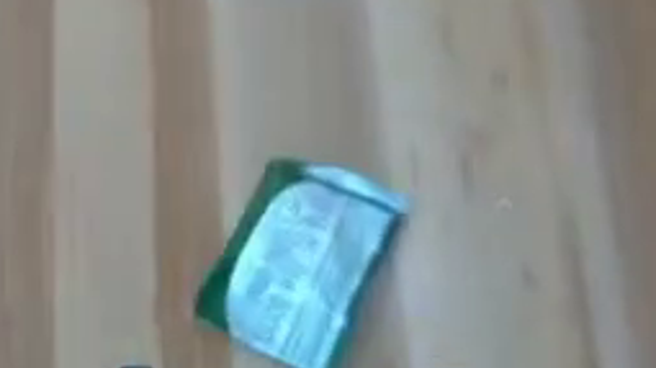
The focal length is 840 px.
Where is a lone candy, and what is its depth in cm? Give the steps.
Location: (299, 266)
Edge pixels: (257, 354), (340, 168)
Size in pixels = sqrt((340 - 257)**2 + (354 - 168)**2) = 204 px
True size ~ 5.3 cm
Depth = focal length * true size / size in pixels = 840 * 5.3 / 204 = 21.8 cm
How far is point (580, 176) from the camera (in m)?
0.213
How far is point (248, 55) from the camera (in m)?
0.226
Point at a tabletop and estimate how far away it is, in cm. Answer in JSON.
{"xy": [636, 86], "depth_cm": 21.9}
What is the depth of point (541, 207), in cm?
21.2
